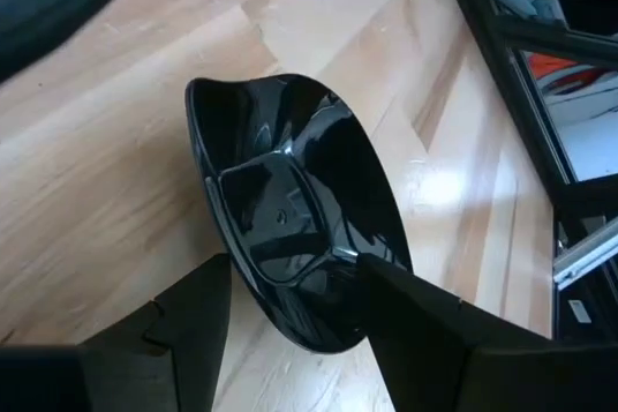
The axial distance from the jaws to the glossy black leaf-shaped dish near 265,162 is 2.4cm.
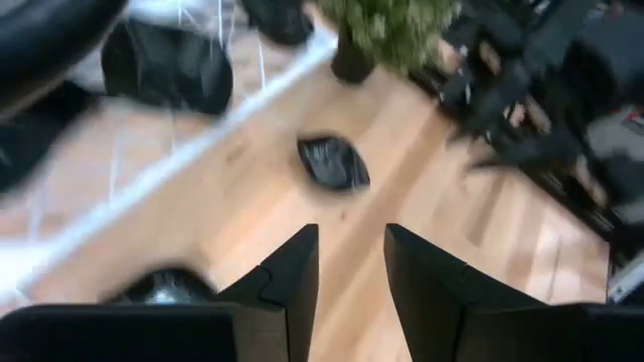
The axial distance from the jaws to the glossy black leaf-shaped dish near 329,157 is 32.3cm.
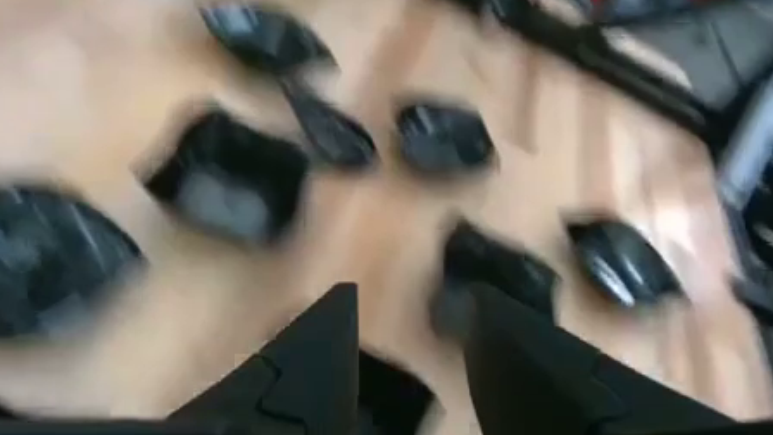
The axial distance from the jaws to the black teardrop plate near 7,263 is 13.4cm.
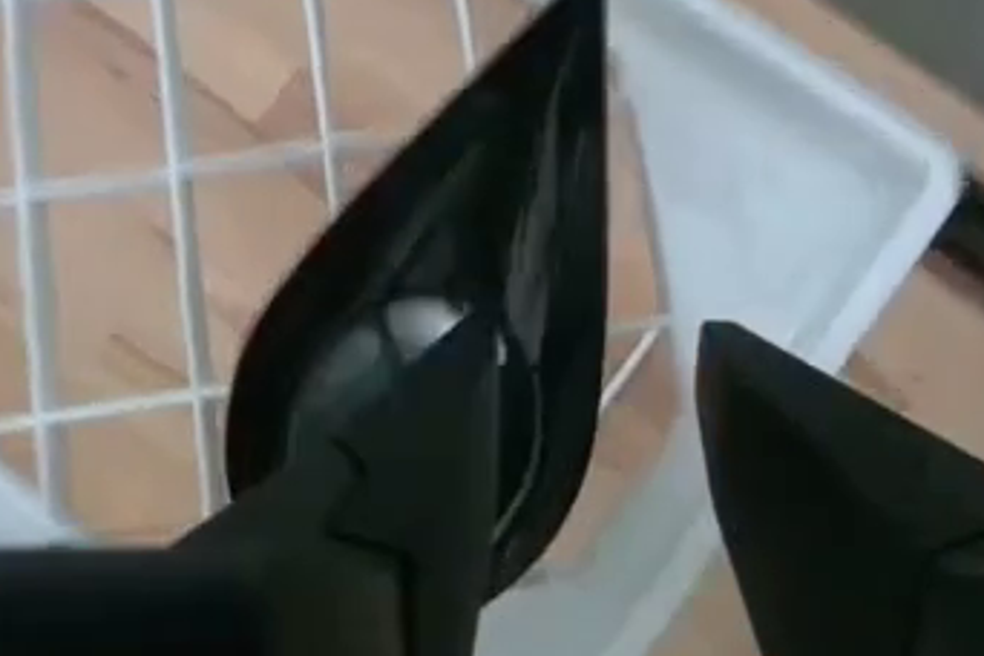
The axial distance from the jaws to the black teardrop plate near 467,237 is 2.1cm.
